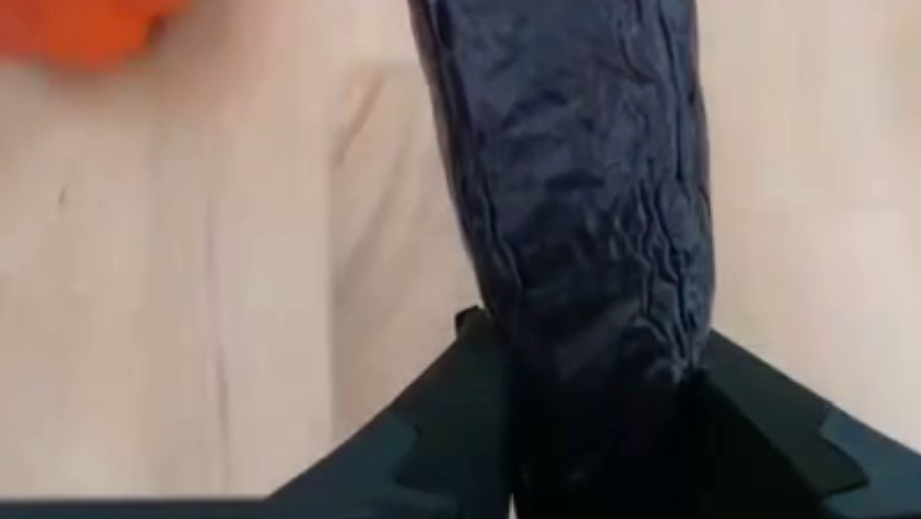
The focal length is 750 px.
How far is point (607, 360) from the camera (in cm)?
8.4
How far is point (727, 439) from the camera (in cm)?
7.9
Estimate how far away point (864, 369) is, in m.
0.174
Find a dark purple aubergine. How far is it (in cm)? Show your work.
Position in the image: (565, 137)
Endpoints: (461, 226), (708, 177)
Apparent size = √((708 - 461)² + (226 - 177)²) = 252 px
True size ≈ 2.9 cm
Depth = focal length × true size / apparent size = 750 × 2.9 / 252 = 8.6 cm
